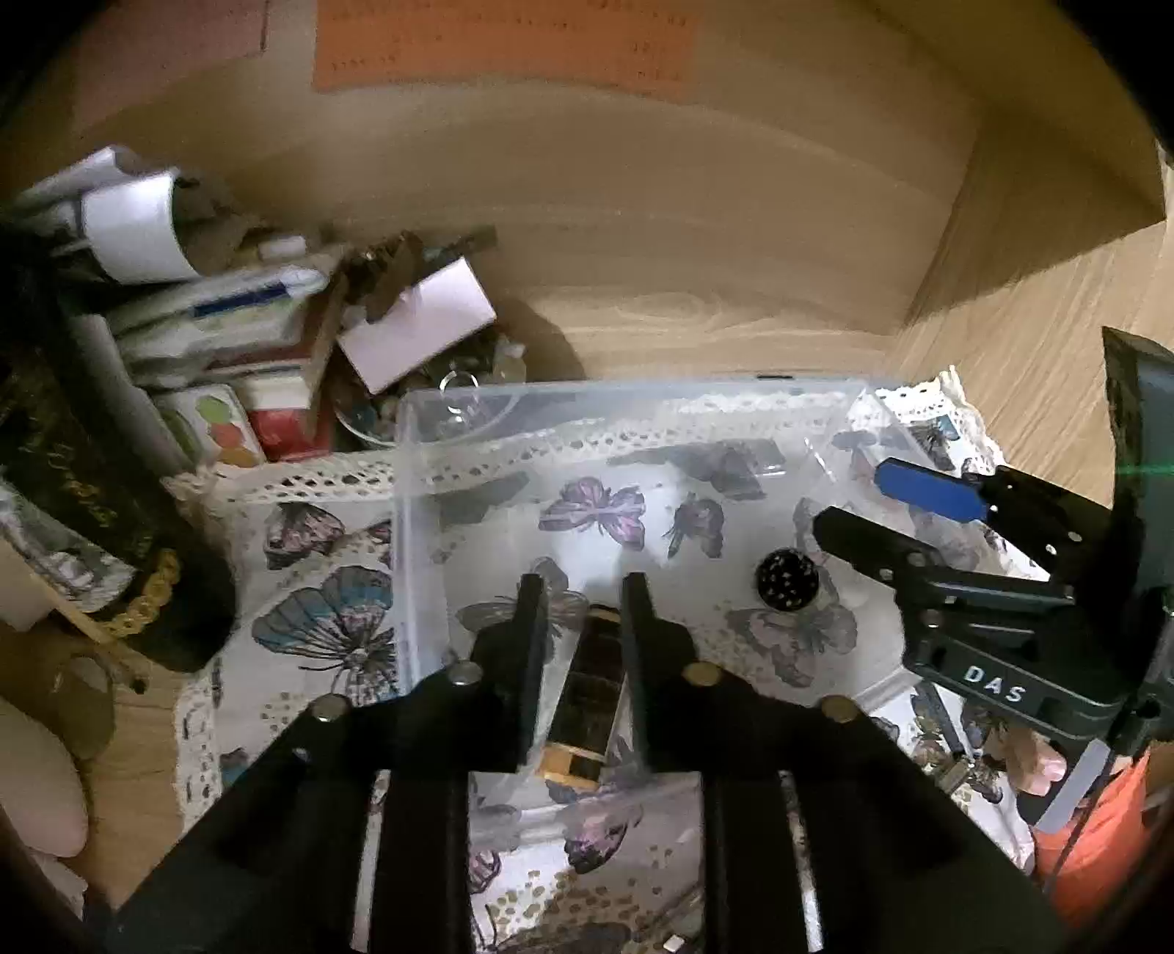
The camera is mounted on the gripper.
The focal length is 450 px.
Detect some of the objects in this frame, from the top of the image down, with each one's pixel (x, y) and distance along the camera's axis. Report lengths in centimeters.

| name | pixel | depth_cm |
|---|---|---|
| clear plastic box | [686, 486] | 25.8 |
| black dotted round object | [786, 580] | 20.7 |
| butterfly tablecloth | [311, 687] | 14.7 |

